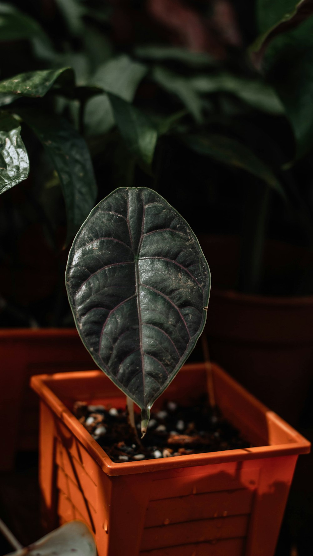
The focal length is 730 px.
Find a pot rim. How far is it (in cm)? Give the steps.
Pixel: (173, 461)
Opposite edges: (30, 385), (309, 450)
Apparent size = sqrt((309 - 30)**2 + (450 - 385)**2) = 286 px
Real size ~ 15.2 cm
Depth = focal length * real size / apparent size = 730 * 15.2 / 286 = 38.8 cm
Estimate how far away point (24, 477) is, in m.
0.541
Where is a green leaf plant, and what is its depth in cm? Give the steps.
Pixel: (137, 292)
Opposite edges: (131, 189), (144, 432)
Apparent size = sqrt((144 - 131)**2 + (432 - 189)**2) = 243 px
Real size ~ 11.7 cm
Depth = focal length * real size / apparent size = 730 * 11.7 / 243 = 35.1 cm
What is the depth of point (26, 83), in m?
0.398
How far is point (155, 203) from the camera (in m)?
0.374
